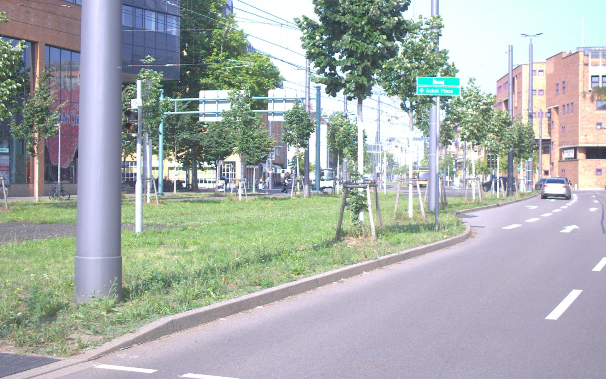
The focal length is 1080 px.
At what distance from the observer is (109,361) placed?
8329 millimetres

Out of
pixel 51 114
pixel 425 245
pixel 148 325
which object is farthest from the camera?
pixel 51 114

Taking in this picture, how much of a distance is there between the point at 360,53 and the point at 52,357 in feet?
40.2

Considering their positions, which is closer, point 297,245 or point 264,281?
point 264,281

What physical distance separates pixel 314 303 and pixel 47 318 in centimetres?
311

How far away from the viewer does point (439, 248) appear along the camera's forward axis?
1951cm

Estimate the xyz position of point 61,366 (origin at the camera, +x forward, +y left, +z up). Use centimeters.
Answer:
(801, 178, -133)

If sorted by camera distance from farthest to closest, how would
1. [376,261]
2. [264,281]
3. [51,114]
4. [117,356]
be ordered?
[51,114] → [376,261] → [264,281] → [117,356]

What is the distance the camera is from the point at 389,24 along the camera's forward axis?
64.2 feet

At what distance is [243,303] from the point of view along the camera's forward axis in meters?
11.1

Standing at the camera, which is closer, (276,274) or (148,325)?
(148,325)

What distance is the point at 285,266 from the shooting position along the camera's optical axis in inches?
608

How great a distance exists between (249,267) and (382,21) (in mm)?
6394

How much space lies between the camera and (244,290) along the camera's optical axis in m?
12.2

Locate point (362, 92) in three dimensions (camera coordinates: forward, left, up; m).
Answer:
(19.97, -1.13, 1.72)

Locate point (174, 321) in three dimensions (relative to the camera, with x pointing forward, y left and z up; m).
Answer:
(9.67, 1.13, -1.21)

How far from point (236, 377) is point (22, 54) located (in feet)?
99.4

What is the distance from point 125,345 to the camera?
881 centimetres

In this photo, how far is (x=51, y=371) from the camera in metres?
7.82

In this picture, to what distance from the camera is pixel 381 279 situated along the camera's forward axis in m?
14.6

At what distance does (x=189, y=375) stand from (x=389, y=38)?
12.5 m

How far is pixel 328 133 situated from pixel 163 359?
217 ft

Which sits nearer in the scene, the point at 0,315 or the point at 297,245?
the point at 0,315
